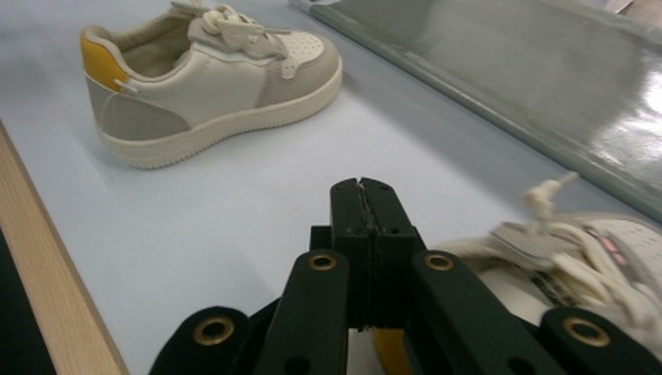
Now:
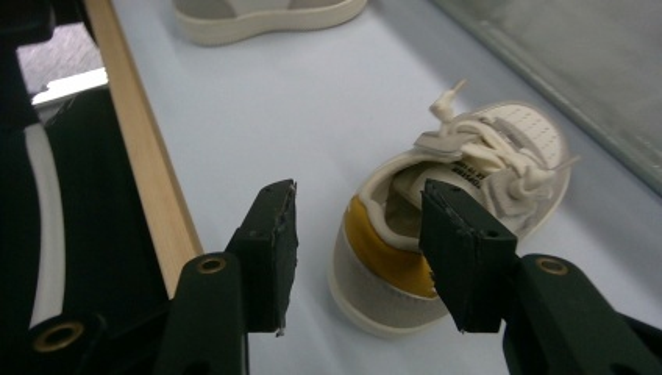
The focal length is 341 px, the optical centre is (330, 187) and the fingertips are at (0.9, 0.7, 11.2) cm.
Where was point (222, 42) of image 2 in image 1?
[172, 161]
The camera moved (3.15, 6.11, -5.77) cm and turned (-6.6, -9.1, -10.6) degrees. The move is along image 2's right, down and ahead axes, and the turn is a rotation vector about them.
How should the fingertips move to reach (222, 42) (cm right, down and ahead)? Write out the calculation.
Match in image 1: (172, 161)
Lens distortion: small
Without the rotation = (172, 161) rotated by (6.6, 9.1, 10.6) degrees = (242, 101)
Shift in y = 101 - 42 = 59 px
Pixels from centre = 101 - 187 = -86 px
Depth = (focal length × move down - pixels from centre × move ahead) / shift = (341 × 6.11 - (-86) × (-5.77)) / 59 = (2083.51 - 496.22) / 59 = 1587.29 / 59 = 26.9 cm
Right of the camera = (x - centre x) × depth / focal length = (222 - 330) × 26.9 / 341 = -8.5 cm
Down from the camera = (y - centre y) × depth / focal length = (42 - 187) × 26.9 / 341 = -11.4 cm
From the fingertips = (right, down, depth) - fingertips = (-8.5, -11.4, 26.9) - (0.9, 0.7, 11.2) = (-9.4, -12.1, 15.7) cm
Between the fingers? no
